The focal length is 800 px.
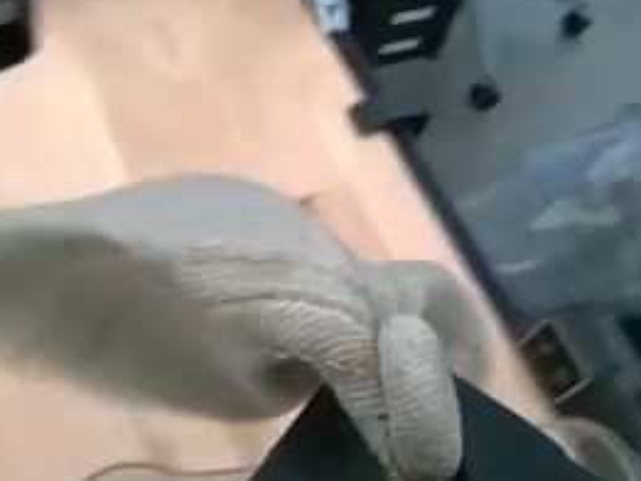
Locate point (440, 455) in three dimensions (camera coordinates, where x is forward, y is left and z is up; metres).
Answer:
(0.077, -0.012, -0.021)

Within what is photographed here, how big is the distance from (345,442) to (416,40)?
0.837 metres

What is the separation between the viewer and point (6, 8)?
0.217m

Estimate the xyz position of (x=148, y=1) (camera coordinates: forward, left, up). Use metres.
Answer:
(0.612, 0.133, 0.185)

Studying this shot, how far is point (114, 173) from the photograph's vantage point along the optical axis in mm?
522

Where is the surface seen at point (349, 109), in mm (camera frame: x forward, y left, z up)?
(587, -21, 97)

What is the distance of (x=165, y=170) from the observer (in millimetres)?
532

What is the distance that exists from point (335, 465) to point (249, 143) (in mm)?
494

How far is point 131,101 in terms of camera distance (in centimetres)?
55.7

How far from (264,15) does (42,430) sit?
361mm

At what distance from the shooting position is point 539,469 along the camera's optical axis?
2.79 inches

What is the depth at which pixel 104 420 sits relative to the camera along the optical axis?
434mm

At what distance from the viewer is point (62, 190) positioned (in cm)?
50.8

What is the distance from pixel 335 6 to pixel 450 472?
597mm

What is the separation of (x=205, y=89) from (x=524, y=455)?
52.8cm

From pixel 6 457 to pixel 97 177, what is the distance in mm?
187

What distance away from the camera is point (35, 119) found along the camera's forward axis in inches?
21.01

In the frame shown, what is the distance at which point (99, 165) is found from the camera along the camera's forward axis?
1.715 ft
